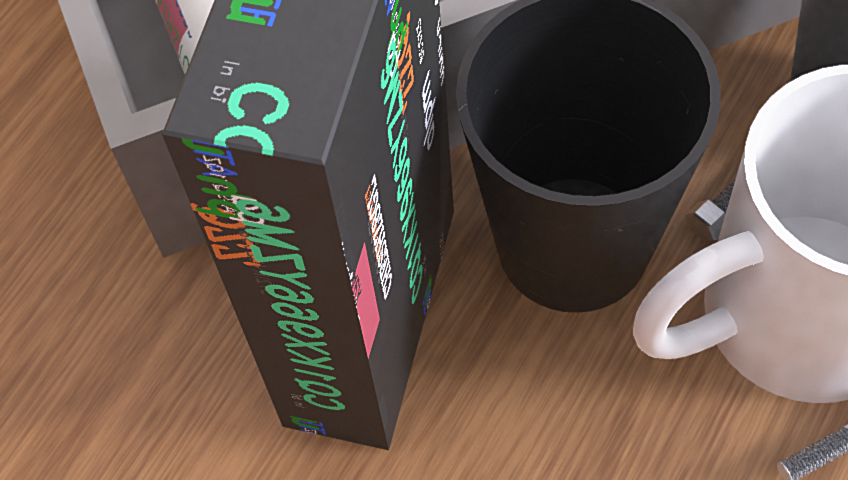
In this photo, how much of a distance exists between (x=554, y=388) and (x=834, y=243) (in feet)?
0.364

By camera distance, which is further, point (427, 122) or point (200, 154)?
point (427, 122)

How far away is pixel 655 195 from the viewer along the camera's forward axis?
39.5cm

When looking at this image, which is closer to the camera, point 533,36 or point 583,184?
point 533,36

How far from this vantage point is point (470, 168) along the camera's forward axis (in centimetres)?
51.0

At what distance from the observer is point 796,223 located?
0.488 meters

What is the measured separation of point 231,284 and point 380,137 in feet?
0.190

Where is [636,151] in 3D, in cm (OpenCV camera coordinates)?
(7.2, -3.0, 47.3)

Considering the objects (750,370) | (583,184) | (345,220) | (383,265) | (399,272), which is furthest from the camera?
(583,184)

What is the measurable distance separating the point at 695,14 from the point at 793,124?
8.7cm

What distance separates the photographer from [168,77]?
0.532 meters

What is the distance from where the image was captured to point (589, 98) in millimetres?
464

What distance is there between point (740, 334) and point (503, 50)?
0.391 ft

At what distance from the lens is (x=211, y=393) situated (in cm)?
47.4

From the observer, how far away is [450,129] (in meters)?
0.503

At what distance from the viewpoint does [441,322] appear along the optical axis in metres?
0.482

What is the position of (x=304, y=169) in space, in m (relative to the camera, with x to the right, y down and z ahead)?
(-0.026, -0.015, 0.301)
